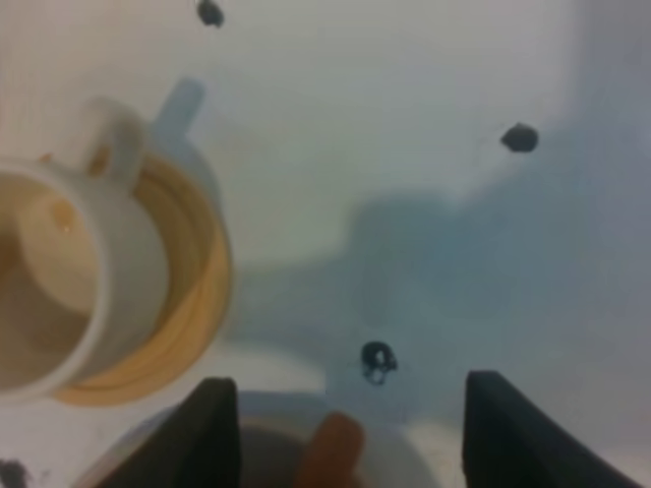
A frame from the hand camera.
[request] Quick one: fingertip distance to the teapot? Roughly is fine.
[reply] 47 mm
